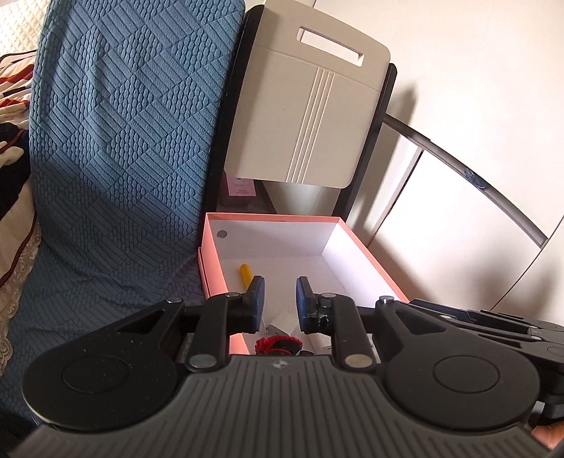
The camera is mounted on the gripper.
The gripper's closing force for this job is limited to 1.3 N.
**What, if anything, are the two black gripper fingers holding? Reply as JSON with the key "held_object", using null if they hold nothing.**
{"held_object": null}

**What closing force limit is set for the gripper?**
The closing force limit is 1.3 N.

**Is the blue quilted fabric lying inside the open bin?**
No, the blue quilted fabric is outside the bin.

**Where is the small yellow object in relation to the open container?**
The small yellow object is inside the open container.

**Can you measure the spot at (310, 116) to the point at (381, 196)?**
319 millimeters

**Please compute the straight-line distance between the pink box at (367, 257) and the blue textured cushion at (123, 159).**
494 millimeters

